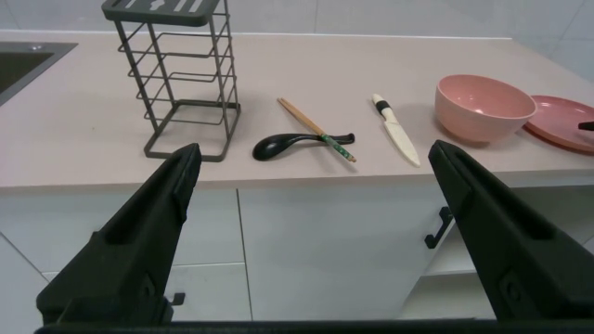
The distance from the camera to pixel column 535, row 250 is 3.0 inches.
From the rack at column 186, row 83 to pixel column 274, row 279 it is 17.3 inches.
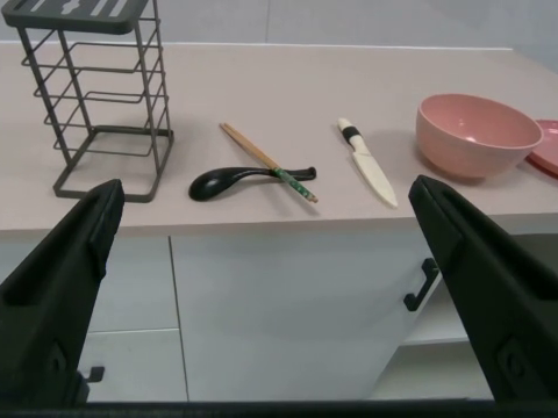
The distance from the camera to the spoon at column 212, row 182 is 17.3 inches.
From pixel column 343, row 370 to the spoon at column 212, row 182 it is 20.0 inches.
